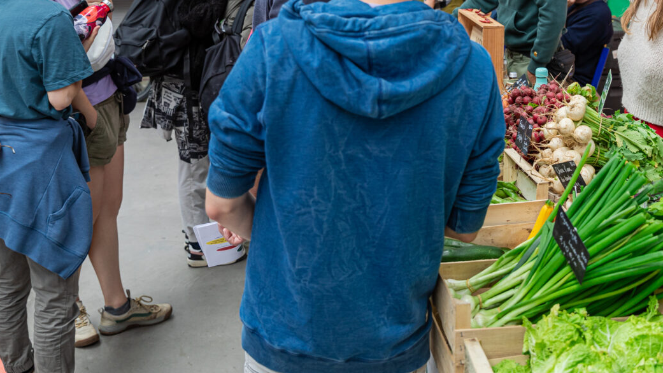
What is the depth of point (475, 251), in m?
2.06
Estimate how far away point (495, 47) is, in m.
2.99
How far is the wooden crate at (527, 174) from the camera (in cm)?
262.5
